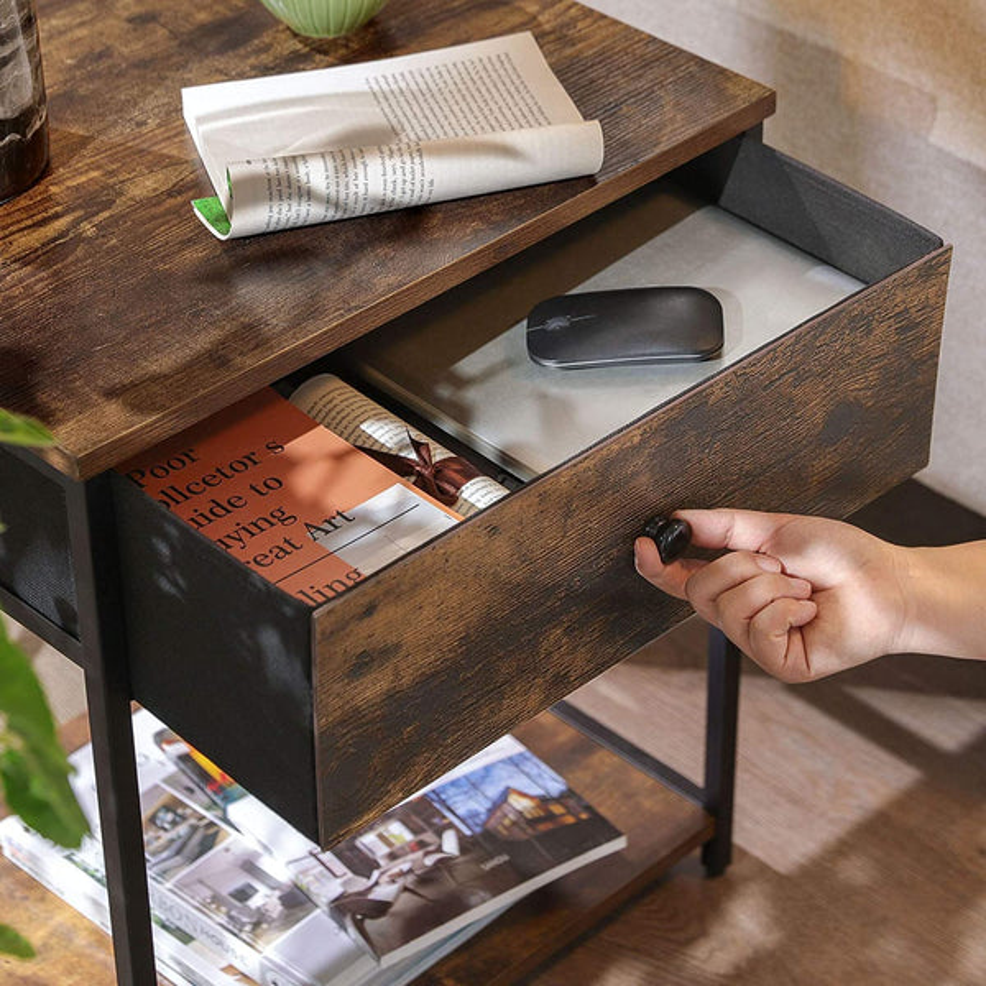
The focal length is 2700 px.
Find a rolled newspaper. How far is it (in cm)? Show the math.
Position in the image: (391, 439)
Endpoints: (301, 385), (495, 502)
Size in pixels = √((495 − 301)² + (502 − 385)²) = 227 px
Physical size ≈ 11.4 cm
Depth = focal length × physical size / size in pixels = 2700 × 11.4 / 227 = 135.6 cm
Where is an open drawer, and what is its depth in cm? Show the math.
Position in the image: (549, 536)
Endpoints: (201, 746), (944, 267)
Size in pixels = √((944 − 201)² + (746 − 267)²) = 884 px
Physical size ≈ 41.9 cm
Depth = focal length × physical size / size in pixels = 2700 × 41.9 / 884 = 128.0 cm
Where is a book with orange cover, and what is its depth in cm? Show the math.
Position in the image: (288, 498)
Endpoints: (133, 459), (429, 538)
Size in pixels = √((429 − 133)² + (538 − 459)²) = 306 px
Physical size ≈ 14.7 cm
Depth = focal length × physical size / size in pixels = 2700 × 14.7 / 306 = 129.7 cm
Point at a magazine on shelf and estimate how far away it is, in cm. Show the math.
Position in the image: (429, 850)
Endpoints: (173, 883), (623, 837)
Size in pixels = √((623 − 173)² + (883 − 837)²) = 452 px
Physical size ≈ 28.0 cm
Depth = focal length × physical size / size in pixels = 2700 × 28.0 / 452 = 167.3 cm
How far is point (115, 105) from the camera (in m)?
1.472
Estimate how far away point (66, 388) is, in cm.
125.9
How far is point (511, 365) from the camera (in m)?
1.426
